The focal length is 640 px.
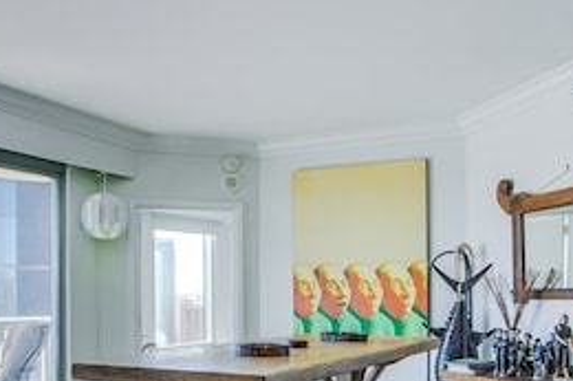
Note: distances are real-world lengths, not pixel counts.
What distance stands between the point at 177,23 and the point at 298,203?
2331 mm

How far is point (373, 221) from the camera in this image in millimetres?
4947

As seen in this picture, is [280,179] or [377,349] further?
[280,179]

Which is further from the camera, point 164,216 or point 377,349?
point 164,216

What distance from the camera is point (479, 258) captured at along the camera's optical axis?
4.29 m

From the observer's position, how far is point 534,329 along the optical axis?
3.79 metres

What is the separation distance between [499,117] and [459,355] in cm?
161

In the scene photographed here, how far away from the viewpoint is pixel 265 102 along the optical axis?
4.54 meters

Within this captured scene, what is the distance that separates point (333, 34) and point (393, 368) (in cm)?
255

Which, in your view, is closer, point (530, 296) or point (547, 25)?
point (547, 25)

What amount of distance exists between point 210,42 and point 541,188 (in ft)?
6.89

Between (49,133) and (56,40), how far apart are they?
4.29 feet

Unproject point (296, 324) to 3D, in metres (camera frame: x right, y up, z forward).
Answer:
(0.09, -1.13, 5.18)

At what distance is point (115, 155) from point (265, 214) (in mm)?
1295

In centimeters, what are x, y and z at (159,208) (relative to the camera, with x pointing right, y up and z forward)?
(-103, -18, 536)

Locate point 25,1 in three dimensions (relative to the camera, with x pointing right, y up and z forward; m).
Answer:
(-1.14, 0.81, 3.06)

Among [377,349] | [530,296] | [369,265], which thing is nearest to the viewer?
[377,349]

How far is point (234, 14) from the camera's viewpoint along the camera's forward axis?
317cm

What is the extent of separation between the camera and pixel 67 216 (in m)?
4.90

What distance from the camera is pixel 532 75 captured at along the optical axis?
384cm

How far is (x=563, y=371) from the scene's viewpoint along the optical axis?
3.17m

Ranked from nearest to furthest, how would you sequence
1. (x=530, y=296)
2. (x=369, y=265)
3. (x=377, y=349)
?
(x=377, y=349)
(x=530, y=296)
(x=369, y=265)

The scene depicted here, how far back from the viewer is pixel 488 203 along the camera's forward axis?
4287mm
